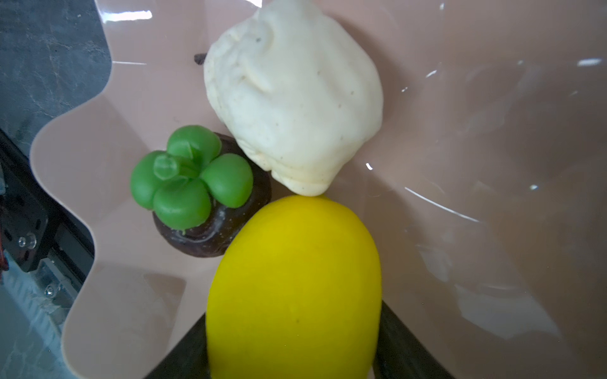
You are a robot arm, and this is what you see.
Input: To bring the cream pear to the green leafy cap @ <190, 183>, should the robot move it toward the left or the right side of the image?
Output: left
Input: To reach the cream pear, which vertical direction in the picture must the green leafy cap @ <190, 183> travel?
Output: up
